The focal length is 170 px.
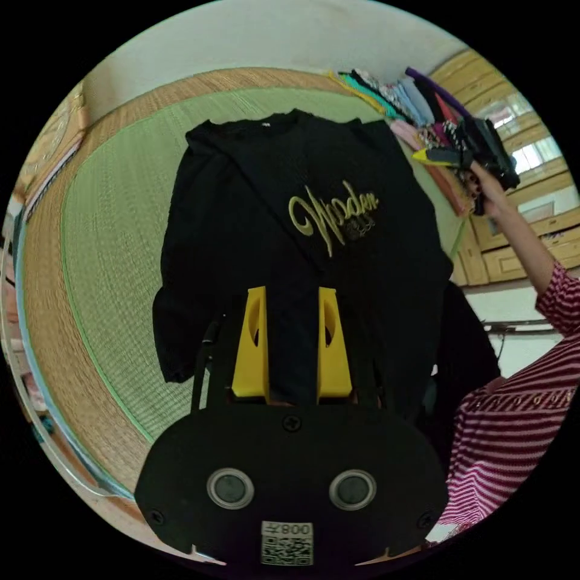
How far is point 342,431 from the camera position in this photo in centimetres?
4.3

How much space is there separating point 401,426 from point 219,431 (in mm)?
64

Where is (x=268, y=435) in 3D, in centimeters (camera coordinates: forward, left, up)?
(4.3, 0.8, -4.4)

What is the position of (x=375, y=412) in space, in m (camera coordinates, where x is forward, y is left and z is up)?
(0.048, -0.029, -0.041)

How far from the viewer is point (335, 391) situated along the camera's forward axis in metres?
0.06

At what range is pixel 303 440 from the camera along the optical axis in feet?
0.14

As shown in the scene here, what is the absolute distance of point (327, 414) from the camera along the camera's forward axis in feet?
0.16

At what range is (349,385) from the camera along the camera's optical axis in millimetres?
63

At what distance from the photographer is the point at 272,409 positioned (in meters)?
0.05

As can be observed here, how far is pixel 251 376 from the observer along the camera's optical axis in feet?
0.22

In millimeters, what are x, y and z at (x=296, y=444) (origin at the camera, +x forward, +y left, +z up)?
(41, -1, -46)

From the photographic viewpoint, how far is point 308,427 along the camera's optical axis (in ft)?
0.15

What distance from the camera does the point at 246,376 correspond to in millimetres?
66
